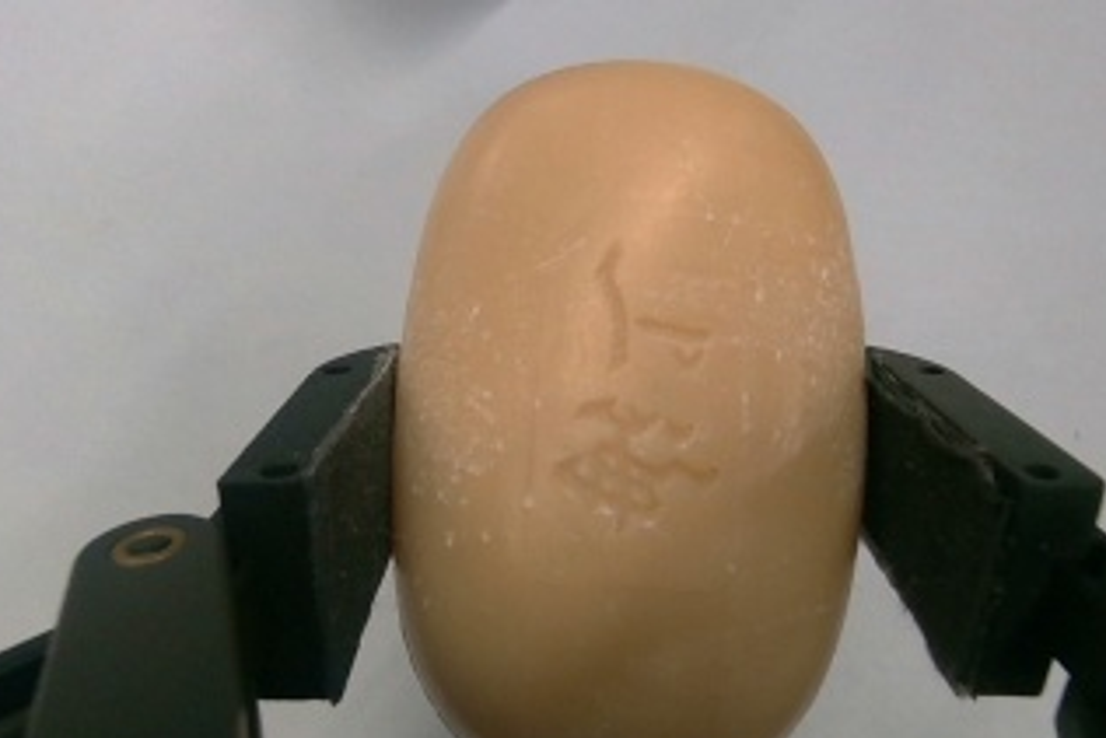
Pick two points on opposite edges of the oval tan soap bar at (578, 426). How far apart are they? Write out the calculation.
True size ~ 5.5 cm
Endpoints: (397, 426), (862, 426)
Size in pixels = 862 - 397 = 465 px
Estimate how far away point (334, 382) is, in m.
0.092
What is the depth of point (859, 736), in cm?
16.9
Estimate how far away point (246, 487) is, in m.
0.071
